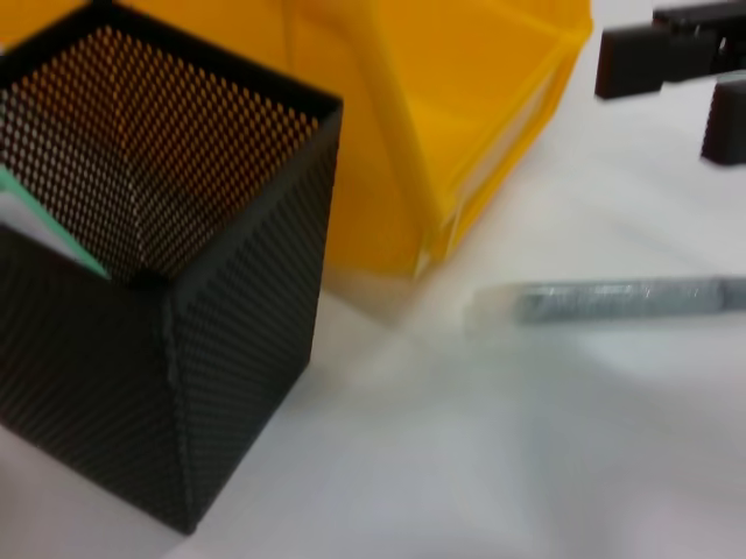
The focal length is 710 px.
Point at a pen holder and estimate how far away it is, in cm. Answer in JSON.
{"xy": [162, 292], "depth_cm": 12.6}
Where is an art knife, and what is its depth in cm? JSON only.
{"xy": [619, 299], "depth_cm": 27.1}
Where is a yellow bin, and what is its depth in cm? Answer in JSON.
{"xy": [466, 105], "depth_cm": 32.8}
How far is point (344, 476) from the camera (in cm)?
22.3
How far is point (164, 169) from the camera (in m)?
0.209
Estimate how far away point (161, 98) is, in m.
0.191
